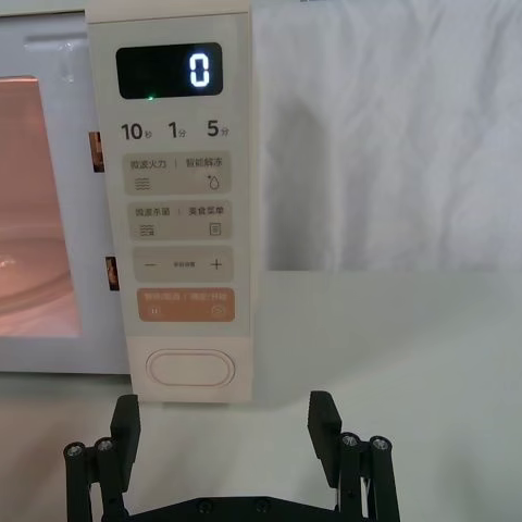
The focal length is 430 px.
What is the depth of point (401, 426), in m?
0.281
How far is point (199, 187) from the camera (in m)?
0.232
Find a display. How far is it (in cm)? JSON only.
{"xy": [199, 72], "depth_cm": 21.0}
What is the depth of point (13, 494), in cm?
24.2
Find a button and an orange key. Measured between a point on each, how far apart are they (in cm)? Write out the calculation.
Button: pixel (190, 368), depth ≈ 27.8 cm
Orange key: pixel (185, 306), depth ≈ 26.0 cm
Offset in the image plane ≈ 4.2 cm
Depth offset = 27.8 − 26.0 = 1.8 cm
Total distance = √(offset in the image plane² + depth offset²) = √(4.2² + 1.8²) = 4.6 cm
